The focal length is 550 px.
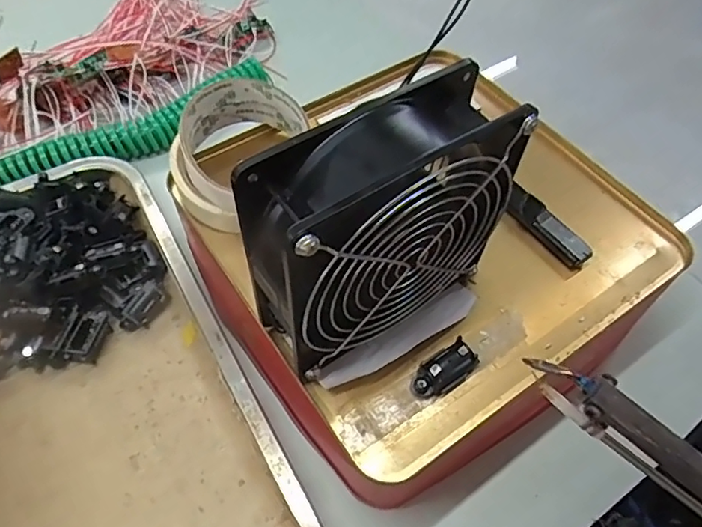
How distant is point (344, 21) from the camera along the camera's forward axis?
1.954 ft

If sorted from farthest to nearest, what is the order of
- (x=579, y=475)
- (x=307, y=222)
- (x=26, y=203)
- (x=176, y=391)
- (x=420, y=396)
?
(x=26, y=203) > (x=176, y=391) > (x=579, y=475) > (x=420, y=396) > (x=307, y=222)

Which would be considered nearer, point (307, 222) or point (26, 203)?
point (307, 222)

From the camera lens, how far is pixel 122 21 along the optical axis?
51.6 centimetres

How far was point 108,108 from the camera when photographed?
0.452m

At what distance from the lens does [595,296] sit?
1.002 feet

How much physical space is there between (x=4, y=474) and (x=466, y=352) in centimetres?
26.2

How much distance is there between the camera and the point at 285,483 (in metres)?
0.288

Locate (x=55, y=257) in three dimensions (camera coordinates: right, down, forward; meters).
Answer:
(-0.183, -0.004, 0.340)

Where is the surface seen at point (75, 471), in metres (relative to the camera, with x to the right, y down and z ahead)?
(-0.153, 0.116, 0.305)

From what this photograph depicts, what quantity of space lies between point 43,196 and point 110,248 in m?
0.077

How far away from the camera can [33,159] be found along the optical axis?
0.406m

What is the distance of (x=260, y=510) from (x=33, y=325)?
17.6cm

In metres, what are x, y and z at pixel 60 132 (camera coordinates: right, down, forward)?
(-0.231, -0.104, 0.436)

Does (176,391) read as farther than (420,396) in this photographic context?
Yes

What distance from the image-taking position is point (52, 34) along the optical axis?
0.526 m

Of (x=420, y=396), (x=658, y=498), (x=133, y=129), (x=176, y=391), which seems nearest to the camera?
(x=420, y=396)

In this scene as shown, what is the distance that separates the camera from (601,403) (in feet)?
0.678

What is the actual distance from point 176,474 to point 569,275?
9.81 inches

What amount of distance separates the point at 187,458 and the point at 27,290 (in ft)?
0.476

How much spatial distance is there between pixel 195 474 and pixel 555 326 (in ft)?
0.703

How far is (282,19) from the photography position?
23.90 inches
